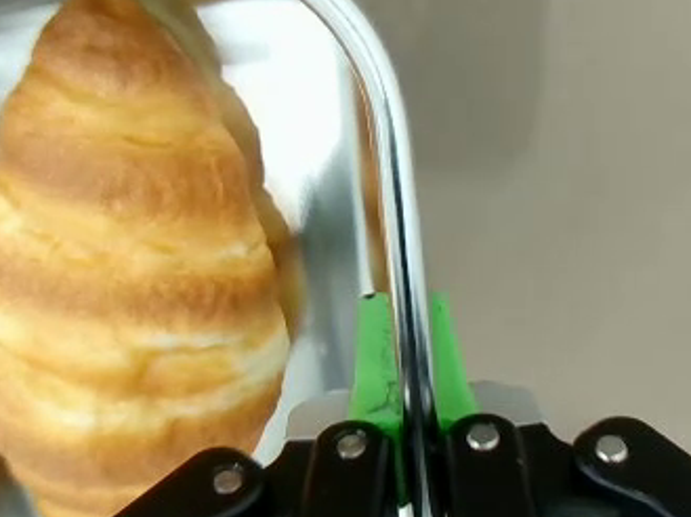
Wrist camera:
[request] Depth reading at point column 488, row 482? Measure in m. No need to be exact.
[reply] About 0.10m from the camera.
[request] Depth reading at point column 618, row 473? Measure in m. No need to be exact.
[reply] The camera is 0.10m from point column 618, row 473.
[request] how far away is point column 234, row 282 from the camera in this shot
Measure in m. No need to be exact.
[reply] It's 0.17m away.
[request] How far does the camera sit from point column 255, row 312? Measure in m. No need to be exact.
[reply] 0.18m from the camera.
